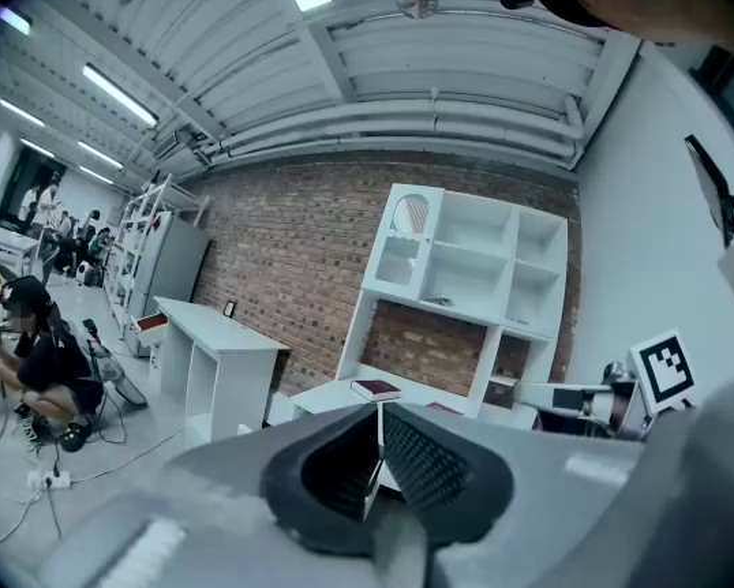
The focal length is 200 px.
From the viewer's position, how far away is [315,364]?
1351 mm

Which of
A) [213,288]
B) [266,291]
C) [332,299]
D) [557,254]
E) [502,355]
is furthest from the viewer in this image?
[213,288]

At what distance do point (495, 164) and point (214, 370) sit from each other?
7.864 feet

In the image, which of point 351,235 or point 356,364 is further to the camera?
point 351,235

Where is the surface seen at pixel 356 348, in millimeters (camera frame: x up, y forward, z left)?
(-322, 1184, 61)

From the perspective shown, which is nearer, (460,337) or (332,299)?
(460,337)

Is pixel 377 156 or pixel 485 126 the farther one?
pixel 377 156

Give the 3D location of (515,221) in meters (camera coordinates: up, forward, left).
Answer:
(0.368, 0.865, -0.738)

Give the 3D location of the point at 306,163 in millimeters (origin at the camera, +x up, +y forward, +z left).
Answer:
(1260, 1755, 588)

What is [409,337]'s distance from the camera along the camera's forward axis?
1.203 m

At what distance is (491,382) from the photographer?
0.968 meters

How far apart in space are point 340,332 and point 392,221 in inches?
30.22

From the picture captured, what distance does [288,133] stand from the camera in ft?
5.171

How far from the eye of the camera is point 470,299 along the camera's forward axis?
1.070 metres

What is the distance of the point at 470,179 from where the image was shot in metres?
1.261

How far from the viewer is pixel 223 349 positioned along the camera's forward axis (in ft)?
3.012

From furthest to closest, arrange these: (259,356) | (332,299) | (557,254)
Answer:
1. (332,299)
2. (259,356)
3. (557,254)

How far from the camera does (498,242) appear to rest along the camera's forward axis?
1.073 m

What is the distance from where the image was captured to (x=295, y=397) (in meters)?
0.676

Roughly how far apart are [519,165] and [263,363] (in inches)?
90.08

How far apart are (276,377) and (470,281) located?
4.863 ft

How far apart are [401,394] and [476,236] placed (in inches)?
39.53

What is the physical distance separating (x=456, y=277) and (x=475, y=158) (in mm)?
992
